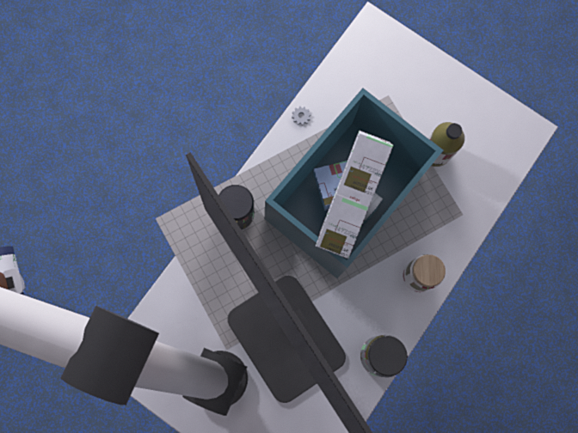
depth at the point at 394,56: 1.54 meters.
the jar at 384,356 to the box at 353,194 dist: 0.33 meters.
range to the jar at 384,356: 1.31 meters.
the box at 353,194 camera depth: 1.19 meters.
true distance the bottle at 447,141 to the can at 239,204: 0.44 meters.
camera-to-bottle at 447,141 distance: 1.37 meters.
measured depth of the can at 239,204: 1.34 meters.
